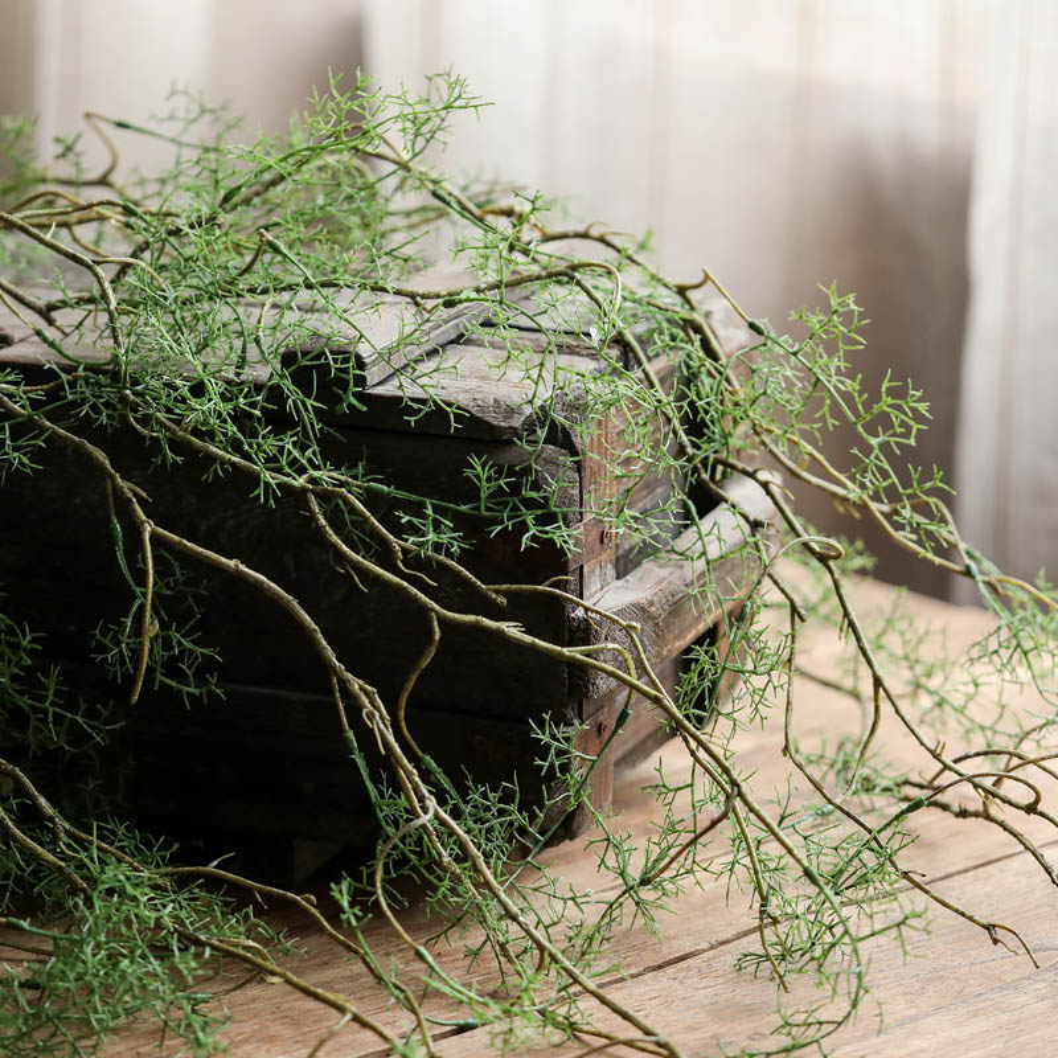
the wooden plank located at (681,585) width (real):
0.06 m
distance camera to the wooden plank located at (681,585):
1.50 m
